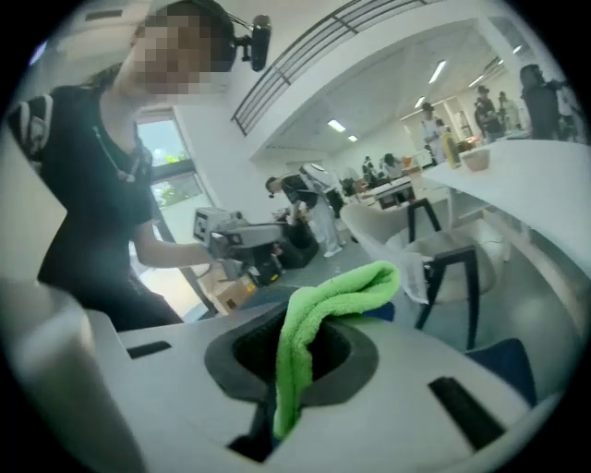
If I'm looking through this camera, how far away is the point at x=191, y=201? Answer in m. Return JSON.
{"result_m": 2.08}
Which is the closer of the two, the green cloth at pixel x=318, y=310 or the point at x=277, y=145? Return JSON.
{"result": "green cloth at pixel x=318, y=310"}
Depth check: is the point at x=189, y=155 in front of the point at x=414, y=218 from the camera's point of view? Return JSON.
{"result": false}
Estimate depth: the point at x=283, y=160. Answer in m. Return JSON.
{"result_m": 3.43}
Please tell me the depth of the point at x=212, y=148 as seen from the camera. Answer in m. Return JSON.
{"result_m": 2.20}
